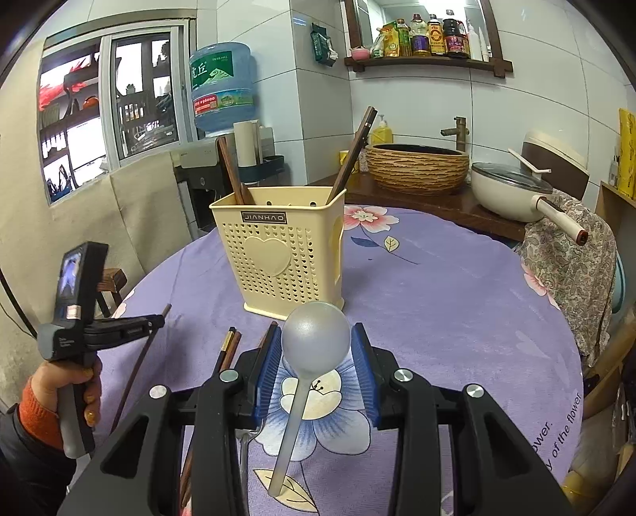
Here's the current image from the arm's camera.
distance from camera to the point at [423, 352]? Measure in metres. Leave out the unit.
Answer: 0.240
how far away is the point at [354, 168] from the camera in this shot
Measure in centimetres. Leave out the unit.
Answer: 104.4
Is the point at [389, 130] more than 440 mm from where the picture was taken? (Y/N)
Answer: Y
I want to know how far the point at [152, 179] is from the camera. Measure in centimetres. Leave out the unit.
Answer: 82.8
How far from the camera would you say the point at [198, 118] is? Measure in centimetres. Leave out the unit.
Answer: 75.7
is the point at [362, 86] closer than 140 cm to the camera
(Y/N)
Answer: Y
